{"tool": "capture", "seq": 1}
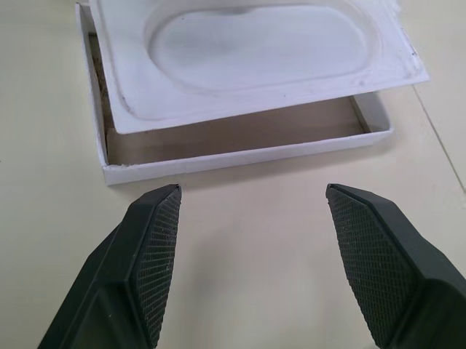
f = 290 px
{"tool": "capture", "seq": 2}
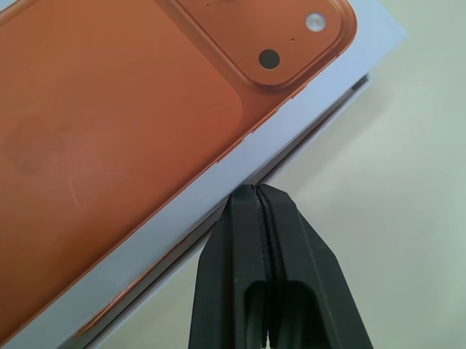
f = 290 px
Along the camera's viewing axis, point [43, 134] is 3.6 inches out.
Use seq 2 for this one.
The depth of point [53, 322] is 3.0 inches.
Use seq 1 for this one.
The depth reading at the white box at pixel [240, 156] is 6.1 inches.
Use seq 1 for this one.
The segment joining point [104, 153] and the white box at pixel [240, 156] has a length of 2.7 inches.
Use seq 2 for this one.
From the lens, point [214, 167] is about 3.5 inches away.
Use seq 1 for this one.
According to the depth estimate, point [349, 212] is 3.4 inches from the camera.
